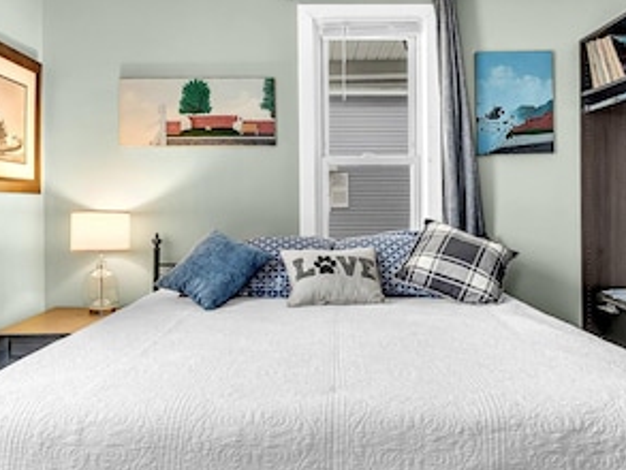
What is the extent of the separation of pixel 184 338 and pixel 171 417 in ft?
2.46

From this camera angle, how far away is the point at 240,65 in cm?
370

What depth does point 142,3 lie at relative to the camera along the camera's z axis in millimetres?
3716

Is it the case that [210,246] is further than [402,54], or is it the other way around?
[402,54]

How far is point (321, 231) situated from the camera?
12.2 ft

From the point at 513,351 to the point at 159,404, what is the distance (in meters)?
1.01

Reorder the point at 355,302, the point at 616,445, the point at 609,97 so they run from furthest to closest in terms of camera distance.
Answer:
the point at 609,97, the point at 355,302, the point at 616,445

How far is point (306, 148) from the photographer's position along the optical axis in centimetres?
369

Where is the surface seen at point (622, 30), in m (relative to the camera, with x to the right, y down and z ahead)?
(1.66, -1.09, 3.36)

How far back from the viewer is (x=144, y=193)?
374cm

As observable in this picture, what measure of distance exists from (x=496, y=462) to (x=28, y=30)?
3337mm

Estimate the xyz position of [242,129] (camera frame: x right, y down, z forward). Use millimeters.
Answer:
(-385, -595, 3698)

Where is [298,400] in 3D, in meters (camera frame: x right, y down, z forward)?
(-0.03, 0.37, 1.47)

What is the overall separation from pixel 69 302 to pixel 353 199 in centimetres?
170

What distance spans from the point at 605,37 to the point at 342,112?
58.4 inches

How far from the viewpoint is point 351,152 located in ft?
12.4

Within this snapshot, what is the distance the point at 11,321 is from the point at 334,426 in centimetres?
255

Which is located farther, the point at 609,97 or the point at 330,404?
the point at 609,97

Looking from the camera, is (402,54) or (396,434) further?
(402,54)

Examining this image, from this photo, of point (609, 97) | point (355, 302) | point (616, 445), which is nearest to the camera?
point (616, 445)

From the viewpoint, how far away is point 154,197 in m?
3.74

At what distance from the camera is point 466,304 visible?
288 centimetres

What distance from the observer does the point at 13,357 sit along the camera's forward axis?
3.08 metres
